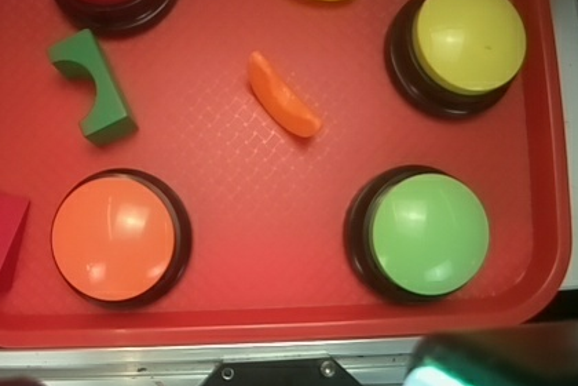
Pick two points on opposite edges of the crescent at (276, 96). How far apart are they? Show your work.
True size ≈ 6.2 cm
Edge pixels: (248, 65), (313, 137)
Size in pixels = √((313 − 248)² + (137 − 65)²) = 97 px
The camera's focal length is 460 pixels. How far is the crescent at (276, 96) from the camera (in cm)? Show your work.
Depth = focal length × true size ÷ size in pixels = 460 × 6.2 ÷ 97 = 29.4 cm
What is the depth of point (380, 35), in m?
0.302
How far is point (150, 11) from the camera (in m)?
0.291
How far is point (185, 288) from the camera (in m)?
0.292
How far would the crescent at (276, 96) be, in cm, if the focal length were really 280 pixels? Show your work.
Depth = focal length × true size ÷ size in pixels = 280 × 6.2 ÷ 97 = 17.9 cm
